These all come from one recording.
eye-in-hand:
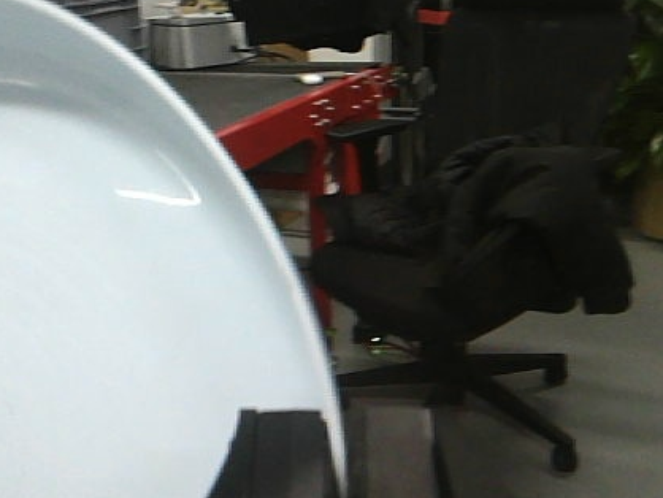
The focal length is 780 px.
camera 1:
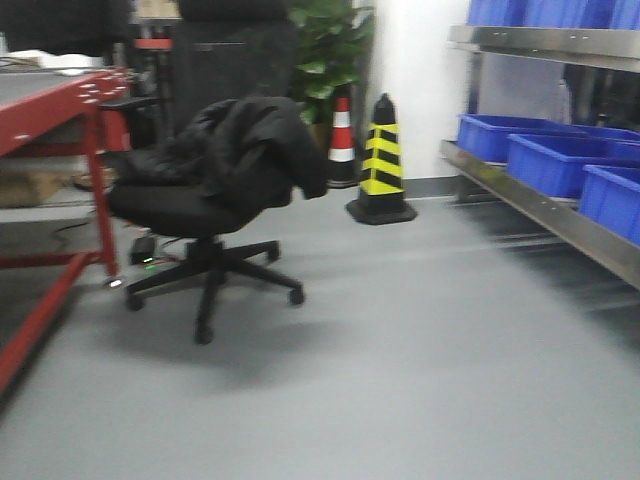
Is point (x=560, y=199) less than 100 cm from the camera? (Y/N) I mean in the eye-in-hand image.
N.
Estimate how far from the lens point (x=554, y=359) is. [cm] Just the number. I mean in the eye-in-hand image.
196.5
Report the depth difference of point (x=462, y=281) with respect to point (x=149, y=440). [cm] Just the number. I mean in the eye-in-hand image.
126.7
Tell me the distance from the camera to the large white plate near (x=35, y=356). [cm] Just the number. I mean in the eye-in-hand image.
16.6
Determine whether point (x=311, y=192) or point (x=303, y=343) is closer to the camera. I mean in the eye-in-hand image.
point (x=303, y=343)
